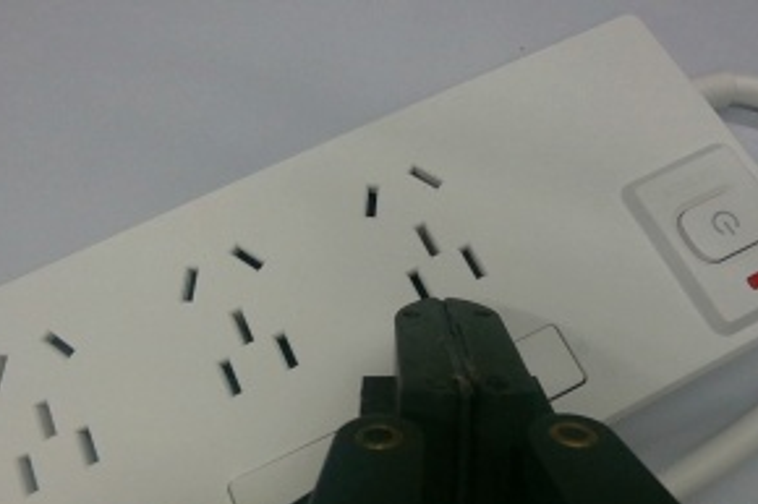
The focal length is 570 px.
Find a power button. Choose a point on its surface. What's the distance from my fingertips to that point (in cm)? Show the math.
Where the fingertips would meet: at (438, 345), depth ≈ 11.2 cm
Power button: at (722, 225), depth ≈ 12.0 cm
Ahead = object depth - fingertip depth = 12.0 - 11.2 = 0.8 cm
Right of the fingertips ≈ 6.1 cm
Down from the fingertips ≈ -2.5 cm
Straight-line distance = √(ahead² + right² + down²) = √(0.8² + 6.1² + (-2.5)²) = 6.6 cm
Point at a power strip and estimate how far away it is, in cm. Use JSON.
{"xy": [126, 393], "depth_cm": 11.7}
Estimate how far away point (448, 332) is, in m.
0.089
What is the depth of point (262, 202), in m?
0.129
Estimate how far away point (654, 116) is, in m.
0.132
